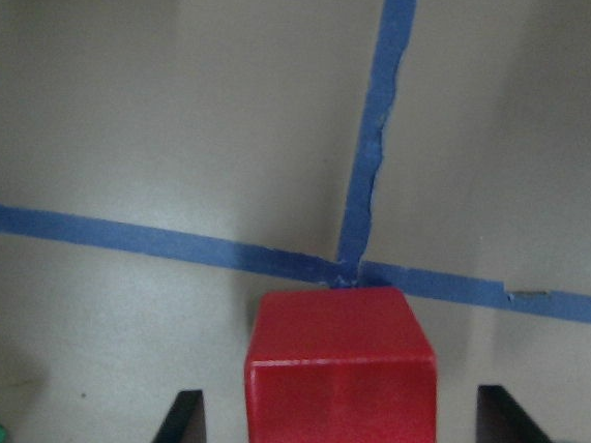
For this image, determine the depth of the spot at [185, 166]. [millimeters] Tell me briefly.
The distance between the lens and the spot at [185, 166] is 159 mm.
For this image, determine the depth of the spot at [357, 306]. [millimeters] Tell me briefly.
The distance between the lens and the spot at [357, 306] is 149 mm.
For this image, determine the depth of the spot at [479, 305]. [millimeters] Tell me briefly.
The distance between the lens and the spot at [479, 305] is 166 mm.
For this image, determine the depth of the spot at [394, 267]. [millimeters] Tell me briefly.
The distance between the lens and the spot at [394, 267] is 165 mm.
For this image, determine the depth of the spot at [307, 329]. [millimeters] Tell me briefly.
The distance between the lens and the spot at [307, 329] is 137 mm.
